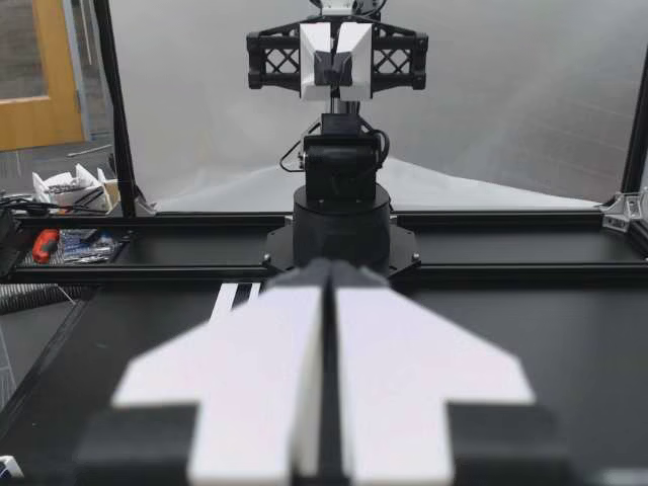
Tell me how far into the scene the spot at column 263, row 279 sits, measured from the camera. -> ~75.9 cm
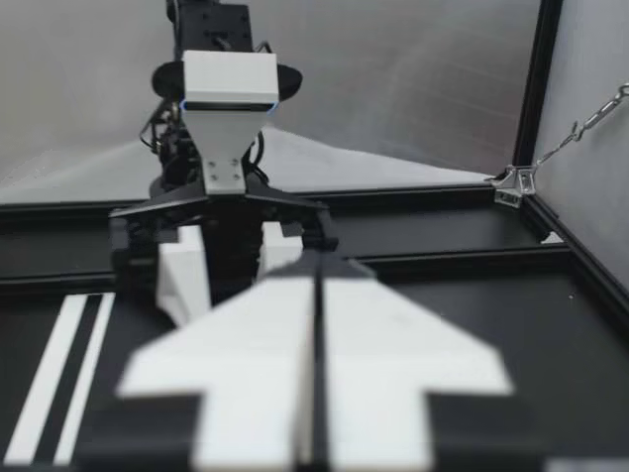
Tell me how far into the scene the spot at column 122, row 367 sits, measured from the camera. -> ~54.1 cm
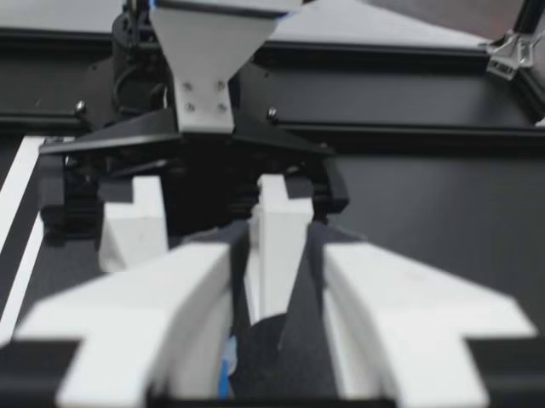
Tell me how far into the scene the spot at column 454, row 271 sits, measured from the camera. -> ~44.5 cm
